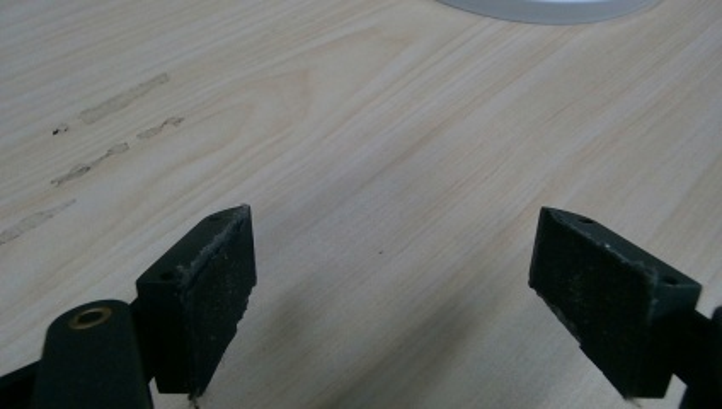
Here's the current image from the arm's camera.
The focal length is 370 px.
What's the depth to the spot at pixel [412, 46]? Tell me briefly.
Its depth is about 17.8 cm.

In this picture, how far from the camera is the spot at pixel [693, 353]? Tell me briefly.
I'd say 6.3 cm.

Between the spot at pixel [412, 46] and the spot at pixel [29, 290], how far is it? Tell me briefly.
I get 17.9 cm.

Estimate the camera's range to the spot at pixel [496, 89]. Tell me briefly.
16.7 cm from the camera.

Looking at this photo, would you say the spot at pixel [373, 115] is nearer to the camera than the spot at pixel [300, 355]? Reply YES or NO.
NO

What depth does the camera see the spot at pixel [29, 290] at? Tell me briefly.
I'd estimate 12.0 cm.

Depth reading at the spot at pixel [567, 377]? Tell me briefly.
I'd estimate 11.4 cm.

